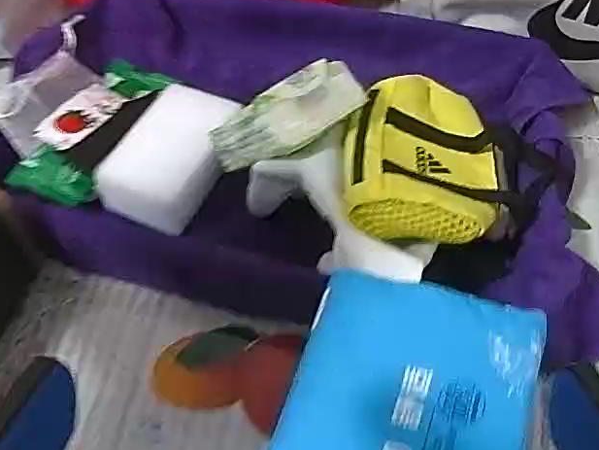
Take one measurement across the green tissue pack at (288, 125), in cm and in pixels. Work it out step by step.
Actual size ~ 3.4 cm
Edges: (265, 90), (307, 153)
Apparent size = sqrt((307 - 265)**2 + (153 - 90)**2) = 76 px
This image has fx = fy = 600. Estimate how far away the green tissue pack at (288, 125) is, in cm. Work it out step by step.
Depth = focal length * actual size / apparent size = 600 * 3.4 / 76 = 26.8 cm
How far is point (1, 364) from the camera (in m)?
0.271
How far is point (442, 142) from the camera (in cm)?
29.4
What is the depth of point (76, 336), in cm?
28.1
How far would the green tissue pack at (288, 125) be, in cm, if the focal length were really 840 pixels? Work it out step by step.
Depth = focal length * actual size / apparent size = 840 * 3.4 / 76 = 37.6 cm
